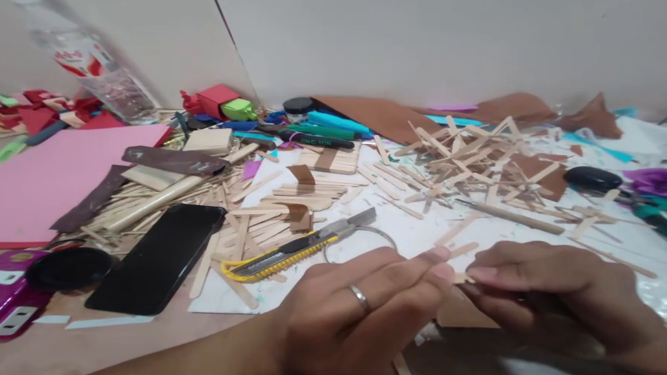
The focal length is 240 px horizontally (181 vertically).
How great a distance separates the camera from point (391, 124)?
420mm

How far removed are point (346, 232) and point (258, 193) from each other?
0.152 meters

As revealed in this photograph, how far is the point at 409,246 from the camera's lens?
256 millimetres

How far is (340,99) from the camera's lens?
0.451m

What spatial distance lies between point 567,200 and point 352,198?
300mm

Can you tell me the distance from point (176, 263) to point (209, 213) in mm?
84

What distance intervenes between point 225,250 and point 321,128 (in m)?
0.302

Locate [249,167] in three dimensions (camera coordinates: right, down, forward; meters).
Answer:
(-0.130, -0.040, 0.397)

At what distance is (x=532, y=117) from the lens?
385 millimetres

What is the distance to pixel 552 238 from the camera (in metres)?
0.246

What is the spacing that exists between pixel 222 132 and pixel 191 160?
10.5 centimetres

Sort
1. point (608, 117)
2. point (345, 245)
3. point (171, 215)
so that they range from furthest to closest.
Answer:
point (608, 117), point (171, 215), point (345, 245)

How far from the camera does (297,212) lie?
0.293 m

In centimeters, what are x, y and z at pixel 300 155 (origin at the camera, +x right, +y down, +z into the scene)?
(-5.1, -6.7, 39.6)

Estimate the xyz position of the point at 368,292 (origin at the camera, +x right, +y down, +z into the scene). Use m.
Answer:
(0.016, 0.065, 0.103)

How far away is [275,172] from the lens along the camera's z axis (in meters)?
0.375

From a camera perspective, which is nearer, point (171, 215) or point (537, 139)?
point (171, 215)

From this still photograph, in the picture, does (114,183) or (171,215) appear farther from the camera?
(114,183)

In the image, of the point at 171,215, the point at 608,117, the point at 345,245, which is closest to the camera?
the point at 345,245

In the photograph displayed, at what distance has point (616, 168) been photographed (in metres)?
0.327

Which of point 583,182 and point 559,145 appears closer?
point 583,182

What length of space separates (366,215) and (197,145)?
32.6cm

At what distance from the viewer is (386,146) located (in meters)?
0.404
